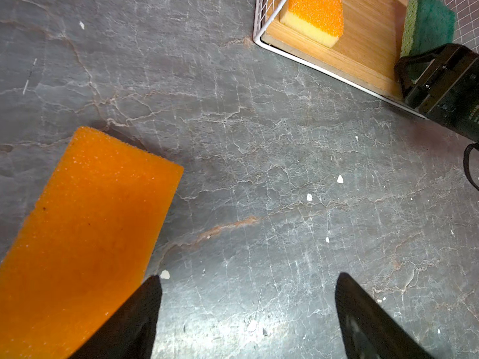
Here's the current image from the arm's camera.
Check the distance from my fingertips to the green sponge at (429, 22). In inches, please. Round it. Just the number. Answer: 15
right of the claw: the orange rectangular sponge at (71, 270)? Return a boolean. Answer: false
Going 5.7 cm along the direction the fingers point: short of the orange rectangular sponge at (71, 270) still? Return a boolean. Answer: false
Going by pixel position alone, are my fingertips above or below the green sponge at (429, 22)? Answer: below
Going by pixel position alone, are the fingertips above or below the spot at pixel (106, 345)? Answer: above
